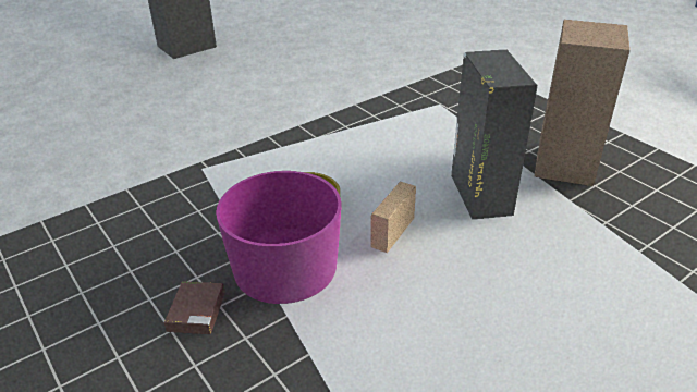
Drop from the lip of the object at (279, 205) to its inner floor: 2.8 in
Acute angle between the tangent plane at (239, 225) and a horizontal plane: 85 deg
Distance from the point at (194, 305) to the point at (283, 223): 5.4 in
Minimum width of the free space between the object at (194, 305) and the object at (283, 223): 0.5 in
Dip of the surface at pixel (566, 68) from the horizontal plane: 90 deg
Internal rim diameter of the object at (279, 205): 4.4 in
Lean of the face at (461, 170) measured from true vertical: 0 deg
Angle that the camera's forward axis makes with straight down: 54 deg
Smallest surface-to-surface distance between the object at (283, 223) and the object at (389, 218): 1.4 in
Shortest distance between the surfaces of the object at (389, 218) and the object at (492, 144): 2.5 in
